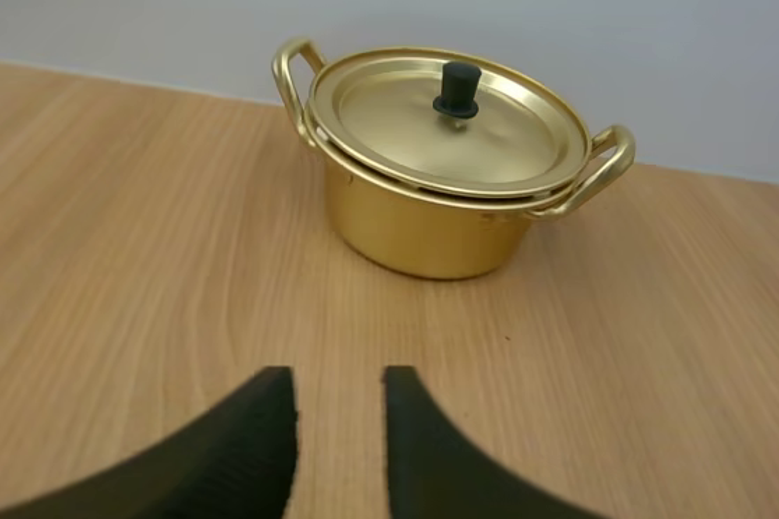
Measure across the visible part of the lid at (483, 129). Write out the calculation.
Physical span ~ 16.3 cm
Endpoints: (312, 95), (587, 150)
Apparent span = sqrt((587 - 312)**2 + (150 - 95)**2) = 280 px
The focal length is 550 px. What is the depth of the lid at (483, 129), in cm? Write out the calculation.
Depth = focal length * physical span / apparent span = 550 * 16.3 / 280 = 32.0 cm
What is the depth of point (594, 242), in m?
0.380
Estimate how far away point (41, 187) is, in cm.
32.3
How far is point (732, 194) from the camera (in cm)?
47.5
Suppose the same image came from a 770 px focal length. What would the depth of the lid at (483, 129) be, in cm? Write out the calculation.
Depth = focal length * physical span / apparent span = 770 * 16.3 / 280 = 44.8 cm
